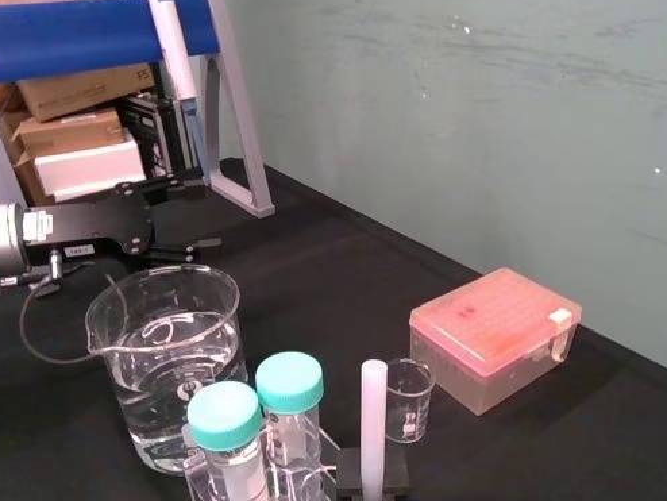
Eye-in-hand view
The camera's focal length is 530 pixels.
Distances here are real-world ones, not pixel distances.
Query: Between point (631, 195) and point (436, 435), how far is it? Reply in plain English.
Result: Roughly 48.4 cm.
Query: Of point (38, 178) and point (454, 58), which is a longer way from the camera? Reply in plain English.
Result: point (38, 178)
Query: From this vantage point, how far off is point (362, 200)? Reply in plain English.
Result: 116.6 cm from the camera.
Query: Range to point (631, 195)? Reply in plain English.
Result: Looks like 68.8 cm.
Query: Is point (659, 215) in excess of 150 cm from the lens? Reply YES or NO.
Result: NO
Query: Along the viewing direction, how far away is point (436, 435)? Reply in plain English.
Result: 38.2 cm or so.
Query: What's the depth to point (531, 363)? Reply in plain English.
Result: It's about 40.7 cm away.
